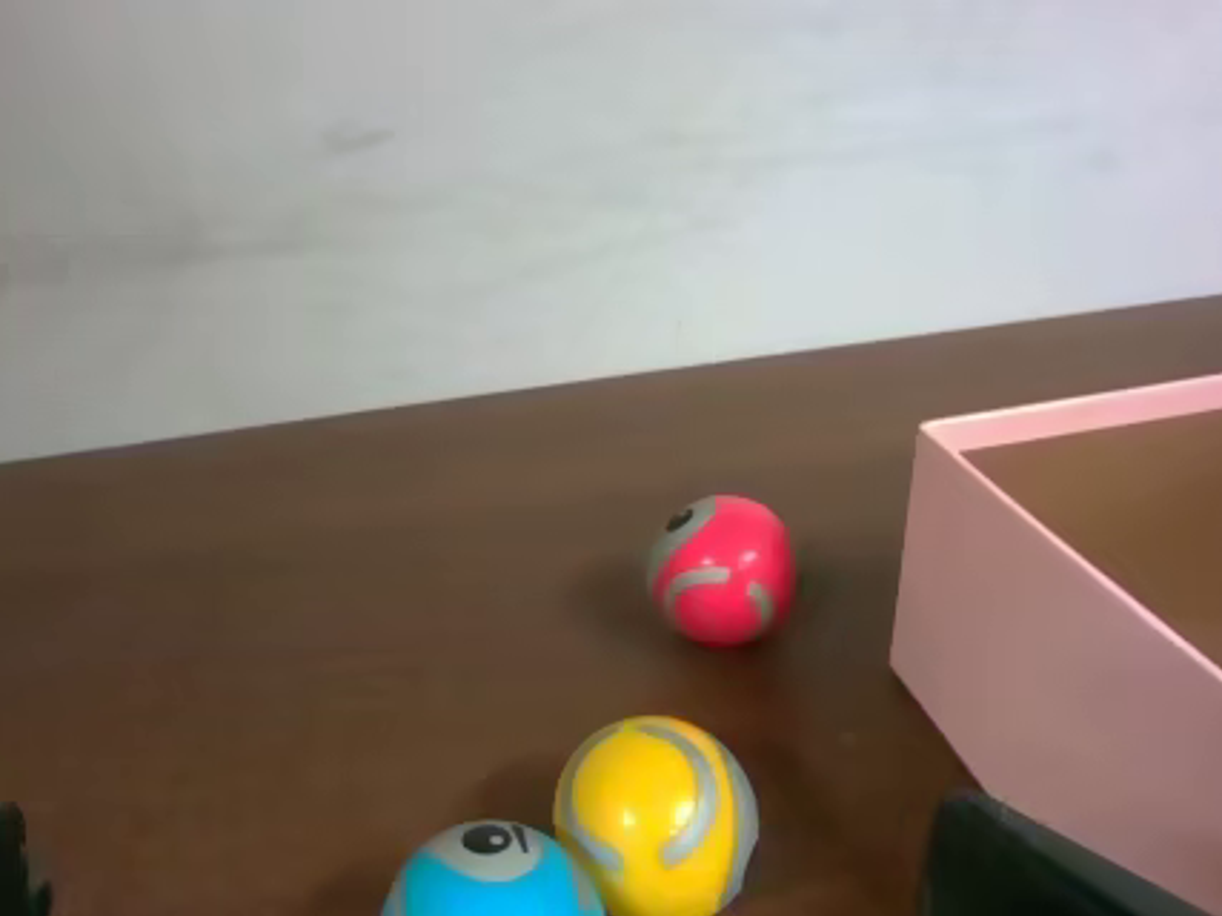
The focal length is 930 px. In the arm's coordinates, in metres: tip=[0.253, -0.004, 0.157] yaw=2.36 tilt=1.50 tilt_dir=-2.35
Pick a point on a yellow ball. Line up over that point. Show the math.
Yellow ball: at (653, 791)
Spot straight below the gripper: below the picture
Gap right in the picture: about 0.031 m
Gap up in the picture: about 0.114 m
Picture right, in the arm's axes = (cos(yaw), sin(yaw)) = (cos(2.36), sin(2.36)) = (-0.710, 0.704)
Picture up, in the arm's axes = (-sin(yaw), cos(yaw)) = (-0.704, -0.710)
Move = gap right * picture right + gap up * picture up = 0.031 * (-0.710, 0.704) + 0.114 * (-0.704, -0.710) = (-0.102, -0.059) m
Target = tip + move = (0.253, -0.004) + (-0.102, -0.059) = (0.151, -0.063) m
Length of the move = sqrt((-0.102)^2 + (-0.059)^2) = 0.118 m
Lined up to begin with (within 0.02 m)? 0.118 >= 0.02, so no
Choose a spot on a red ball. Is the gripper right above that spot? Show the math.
Red ball: at (719, 571)
Spot straight below the gripper: below the picture
Gap right in the picture: about 0.072 m
Gap up in the picture: about 0.226 m
Picture right, in the arm's axes = (cos(yaw), sin(yaw)) = (cos(2.36), sin(2.36)) = (-0.710, 0.704)
Picture up, in the arm's axes = (-sin(yaw), cos(yaw)) = (-0.704, -0.710)
Move = gap right * picture right + gap up * picture up = 0.072 * (-0.710, 0.704) + 0.226 * (-0.704, -0.710) = (-0.210, -0.110) m
Target = tip + move = (0.253, -0.004) + (-0.210, -0.110) = (0.043, -0.114) m
Length of the move = sqrt((-0.210)^2 + (-0.110)^2) = 0.237 m
Lined up (within 0.02 m)? 0.237 >= 0.02, so no
